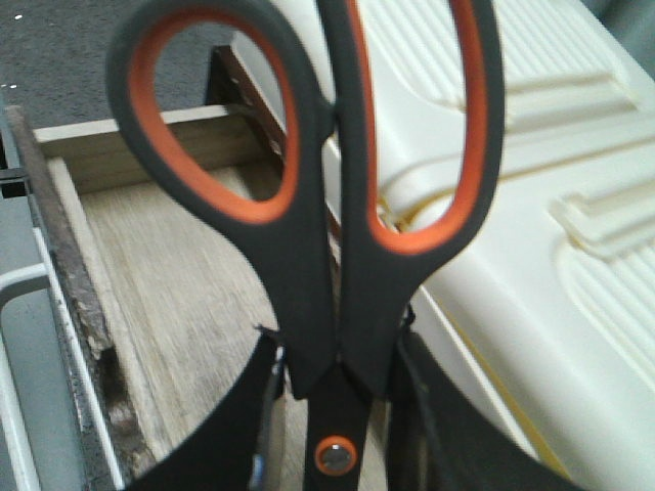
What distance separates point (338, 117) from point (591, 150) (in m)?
0.206

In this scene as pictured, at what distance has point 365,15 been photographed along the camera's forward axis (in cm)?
25.2

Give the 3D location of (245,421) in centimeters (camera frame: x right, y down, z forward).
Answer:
(-1.3, 2.8, 7.6)

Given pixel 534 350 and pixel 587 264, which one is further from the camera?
pixel 587 264

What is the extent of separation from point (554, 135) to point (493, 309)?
0.387 feet

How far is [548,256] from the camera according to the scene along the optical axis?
194 mm

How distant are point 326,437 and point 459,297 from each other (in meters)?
0.096

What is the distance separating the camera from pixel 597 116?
0.916ft

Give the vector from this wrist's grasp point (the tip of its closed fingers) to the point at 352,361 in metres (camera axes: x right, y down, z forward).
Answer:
(0.004, -0.005, -0.011)

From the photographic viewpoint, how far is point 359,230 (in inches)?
3.87

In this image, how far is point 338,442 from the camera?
115mm

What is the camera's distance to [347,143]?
0.098m

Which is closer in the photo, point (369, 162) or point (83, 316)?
point (369, 162)

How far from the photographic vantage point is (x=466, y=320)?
7.54 inches

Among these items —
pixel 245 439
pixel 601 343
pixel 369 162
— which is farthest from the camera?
pixel 601 343

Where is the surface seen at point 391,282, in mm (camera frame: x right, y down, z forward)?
(12, 10, 100)

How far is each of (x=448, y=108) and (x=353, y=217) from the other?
0.160 metres

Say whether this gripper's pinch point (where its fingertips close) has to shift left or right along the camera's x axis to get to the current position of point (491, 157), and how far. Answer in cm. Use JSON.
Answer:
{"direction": "right", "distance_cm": 3.1}

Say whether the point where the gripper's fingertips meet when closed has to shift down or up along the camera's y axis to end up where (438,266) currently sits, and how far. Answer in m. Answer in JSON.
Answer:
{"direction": "up", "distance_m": 0.025}

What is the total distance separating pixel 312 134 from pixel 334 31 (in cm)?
1.9

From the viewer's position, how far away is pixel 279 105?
0.269m

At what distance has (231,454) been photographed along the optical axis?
0.223 feet

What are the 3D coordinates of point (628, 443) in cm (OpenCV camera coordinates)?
(5.1, 3.6, 8.6)

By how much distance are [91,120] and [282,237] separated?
473 millimetres

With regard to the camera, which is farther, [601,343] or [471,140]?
[601,343]

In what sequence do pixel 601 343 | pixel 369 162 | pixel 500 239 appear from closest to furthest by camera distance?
1. pixel 369 162
2. pixel 601 343
3. pixel 500 239

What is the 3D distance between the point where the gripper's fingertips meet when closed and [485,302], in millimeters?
90
